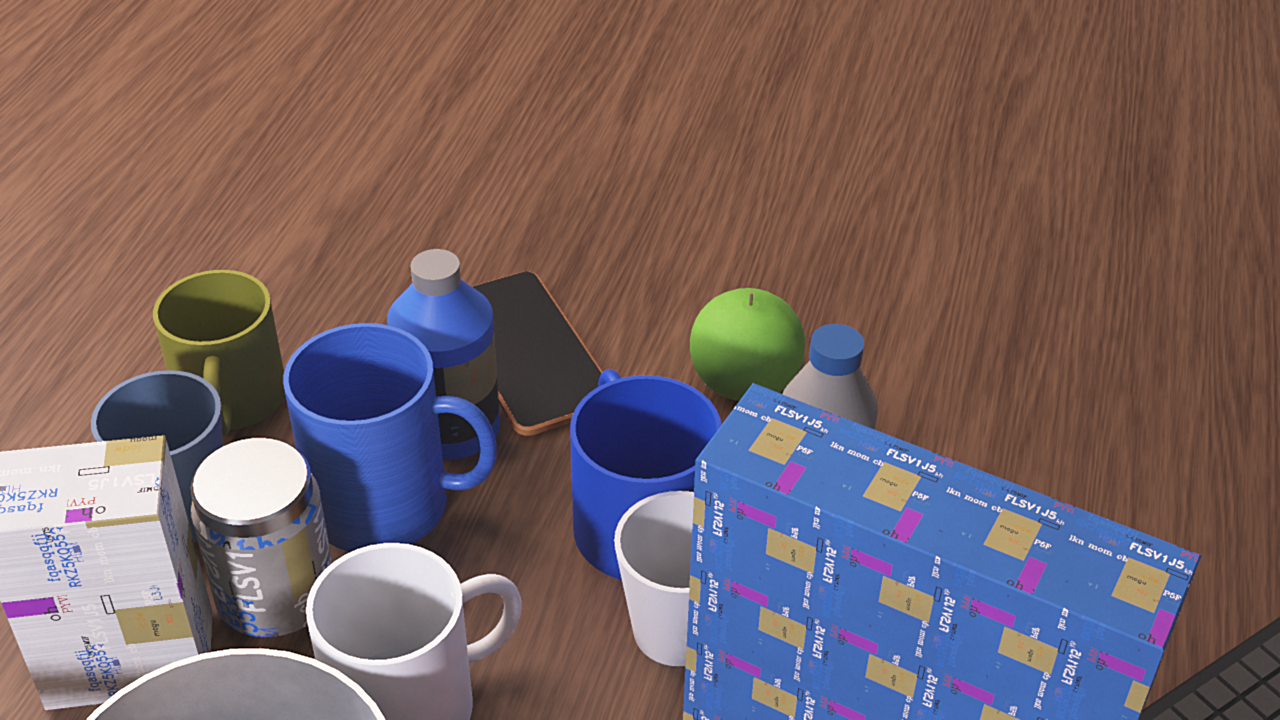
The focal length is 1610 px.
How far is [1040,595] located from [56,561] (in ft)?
1.651

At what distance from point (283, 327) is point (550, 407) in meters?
0.216

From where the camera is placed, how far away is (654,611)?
0.901 meters

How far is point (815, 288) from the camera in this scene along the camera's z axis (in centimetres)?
119.7

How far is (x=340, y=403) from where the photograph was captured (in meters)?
1.024

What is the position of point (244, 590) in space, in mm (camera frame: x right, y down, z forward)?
(-226, 132, 919)

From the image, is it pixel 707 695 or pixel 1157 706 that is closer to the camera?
pixel 707 695

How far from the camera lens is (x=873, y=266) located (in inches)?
47.90

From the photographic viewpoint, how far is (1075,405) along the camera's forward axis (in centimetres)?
110.8

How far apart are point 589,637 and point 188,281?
1.211ft

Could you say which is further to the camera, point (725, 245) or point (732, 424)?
point (725, 245)

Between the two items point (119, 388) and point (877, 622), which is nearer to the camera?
point (877, 622)

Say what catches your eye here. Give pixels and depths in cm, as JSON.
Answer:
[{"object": "box", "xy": [98, 567], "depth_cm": 84.2}]

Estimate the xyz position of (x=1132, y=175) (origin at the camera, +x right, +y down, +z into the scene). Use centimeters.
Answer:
(40.0, -15.0, 130.6)

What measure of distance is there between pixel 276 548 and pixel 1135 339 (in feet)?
2.065

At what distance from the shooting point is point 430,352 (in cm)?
99.9

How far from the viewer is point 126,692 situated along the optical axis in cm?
81.1

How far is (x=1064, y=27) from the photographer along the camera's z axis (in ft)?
4.835
